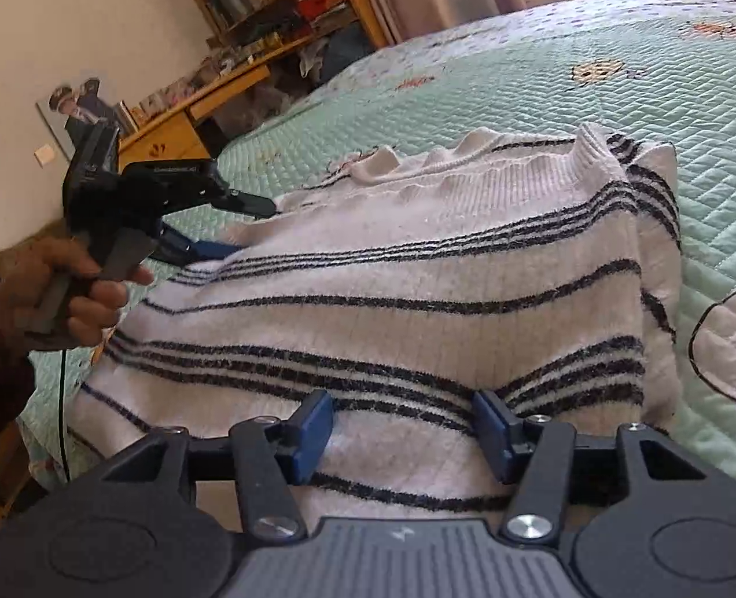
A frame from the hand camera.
Of the two, the surface at x=437, y=449 and the surface at x=128, y=52, the farther is the surface at x=128, y=52.
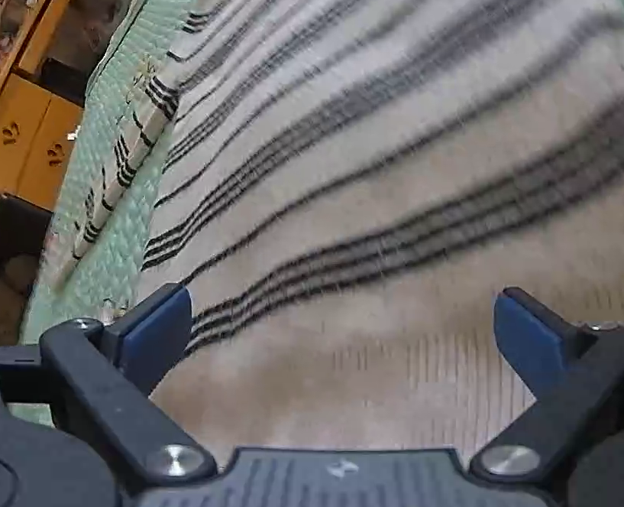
Of the two, the surface at x=155, y=185 and the surface at x=396, y=314, the farther is the surface at x=155, y=185.
